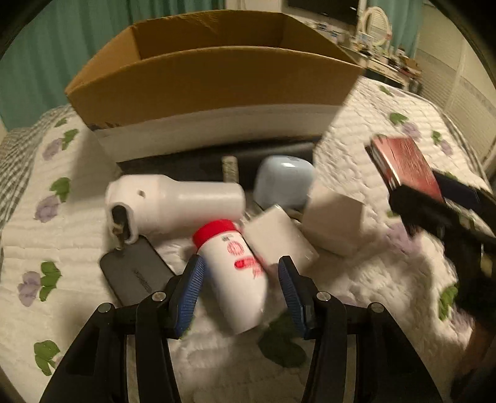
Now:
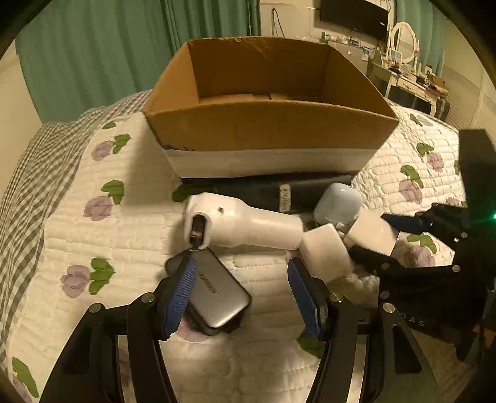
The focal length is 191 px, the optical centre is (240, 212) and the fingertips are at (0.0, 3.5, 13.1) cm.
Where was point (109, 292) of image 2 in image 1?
[56, 297]
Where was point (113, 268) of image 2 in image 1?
[60, 271]
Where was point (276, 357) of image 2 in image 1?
[234, 366]
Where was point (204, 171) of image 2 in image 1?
[137, 152]
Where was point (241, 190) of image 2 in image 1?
[179, 169]
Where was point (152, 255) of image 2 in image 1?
[94, 253]
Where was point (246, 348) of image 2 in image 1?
[200, 356]
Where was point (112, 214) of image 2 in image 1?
[59, 213]
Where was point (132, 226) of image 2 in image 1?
[76, 224]
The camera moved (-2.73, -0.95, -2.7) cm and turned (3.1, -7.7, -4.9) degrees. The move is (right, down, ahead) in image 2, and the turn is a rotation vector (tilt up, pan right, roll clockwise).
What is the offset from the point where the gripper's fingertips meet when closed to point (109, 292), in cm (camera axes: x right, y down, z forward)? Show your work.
In image 1: (56, 297)
Lens distortion: too large to triangulate
Estimated depth ≈ 13.8 cm
Right of the camera ≈ -12.5 cm
Down from the camera ≈ 7.6 cm
From the fingertips = (right, down, depth) − fingertips = (-12.5, 7.6, 13.8) − (0.0, 3.5, 13.1) = (-12.5, 4.1, 0.7) cm
Is that point where the fingertips would close? no
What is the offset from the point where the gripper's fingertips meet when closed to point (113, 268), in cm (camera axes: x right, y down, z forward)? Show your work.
In image 1: (60, 271)
Lens distortion: too large to triangulate
Estimated depth ≈ 15.4 cm
Right of the camera ≈ -12.7 cm
Down from the camera ≈ 5.6 cm
From the fingertips = (right, down, depth) − fingertips = (-12.7, 5.6, 15.4) − (0.0, 3.5, 13.1) = (-12.7, 2.1, 2.3) cm
Is that point where the fingertips would close? no
